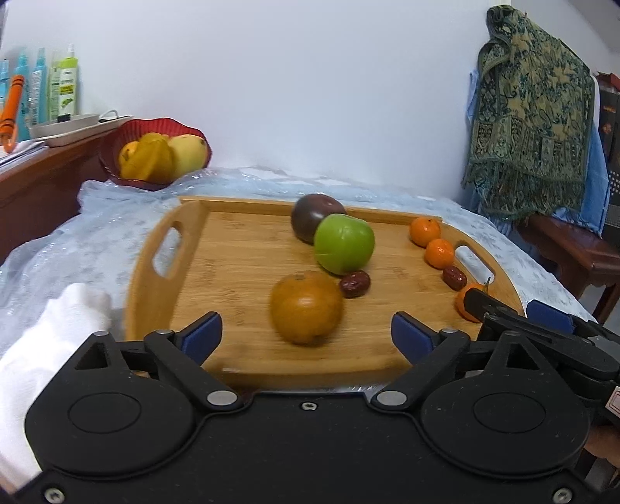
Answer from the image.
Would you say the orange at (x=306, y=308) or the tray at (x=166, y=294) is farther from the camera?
tray
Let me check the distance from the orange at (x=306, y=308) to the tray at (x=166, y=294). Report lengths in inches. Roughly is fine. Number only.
5
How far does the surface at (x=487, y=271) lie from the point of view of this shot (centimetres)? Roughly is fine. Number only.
30
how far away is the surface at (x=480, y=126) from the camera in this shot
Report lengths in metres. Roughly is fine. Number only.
0.67
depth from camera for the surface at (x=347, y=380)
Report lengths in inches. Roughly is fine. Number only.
7
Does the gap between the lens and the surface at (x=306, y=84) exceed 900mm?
no
